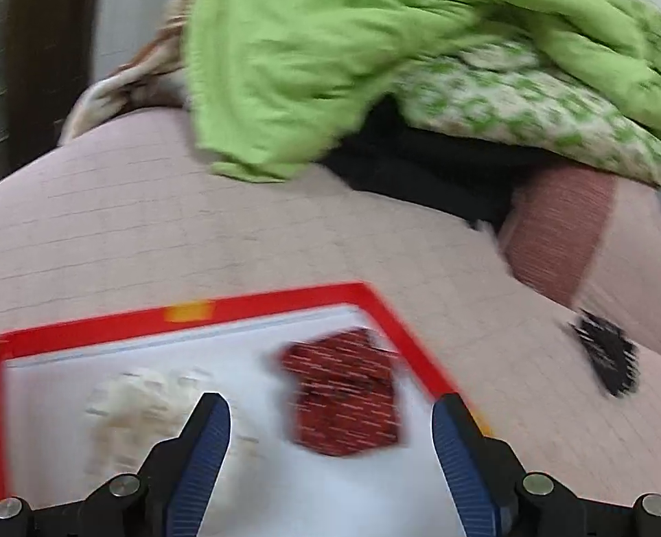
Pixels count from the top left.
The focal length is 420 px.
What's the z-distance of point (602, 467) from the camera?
26.7 centimeters
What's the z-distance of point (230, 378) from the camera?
23.8 centimeters
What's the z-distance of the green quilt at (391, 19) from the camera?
39.1 centimeters
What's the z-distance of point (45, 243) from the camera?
28.8 centimeters
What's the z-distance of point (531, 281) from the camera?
49.1 centimeters
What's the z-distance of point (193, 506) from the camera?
7.7 centimeters
